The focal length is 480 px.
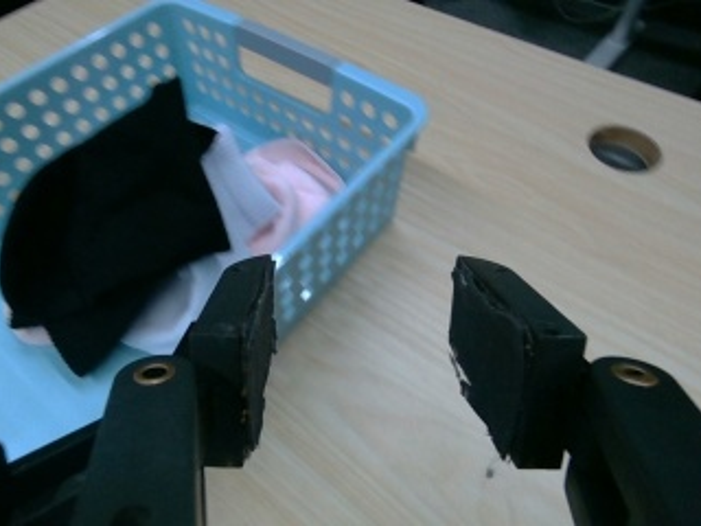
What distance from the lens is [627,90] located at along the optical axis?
15.29 inches

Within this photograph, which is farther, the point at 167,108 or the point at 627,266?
the point at 627,266

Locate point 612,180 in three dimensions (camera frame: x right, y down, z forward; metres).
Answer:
(0.178, -0.056, 0.334)

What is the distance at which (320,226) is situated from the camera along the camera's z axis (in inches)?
8.01

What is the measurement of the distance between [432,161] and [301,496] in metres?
0.232

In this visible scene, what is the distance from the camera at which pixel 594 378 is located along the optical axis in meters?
0.068

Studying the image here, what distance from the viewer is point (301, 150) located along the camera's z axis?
318mm

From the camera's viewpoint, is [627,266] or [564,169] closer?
[627,266]

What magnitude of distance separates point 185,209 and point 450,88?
255 millimetres

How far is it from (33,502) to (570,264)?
29.5 cm

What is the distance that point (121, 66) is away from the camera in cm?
30.7

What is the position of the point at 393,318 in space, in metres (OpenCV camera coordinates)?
(0.024, 0.032, 0.272)

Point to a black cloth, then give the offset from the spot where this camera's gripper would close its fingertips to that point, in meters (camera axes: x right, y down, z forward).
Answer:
[106, 220], offset (-0.128, -0.028, 0.125)

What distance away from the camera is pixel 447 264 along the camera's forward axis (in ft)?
0.963

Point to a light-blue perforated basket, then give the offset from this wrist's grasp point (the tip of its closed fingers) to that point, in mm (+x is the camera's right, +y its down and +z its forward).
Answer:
[382,101], offset (15, -93, 145)

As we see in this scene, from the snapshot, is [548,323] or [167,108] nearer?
[548,323]

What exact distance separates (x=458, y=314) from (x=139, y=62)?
1.029ft

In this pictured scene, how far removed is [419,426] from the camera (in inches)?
9.42

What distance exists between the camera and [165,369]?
68mm
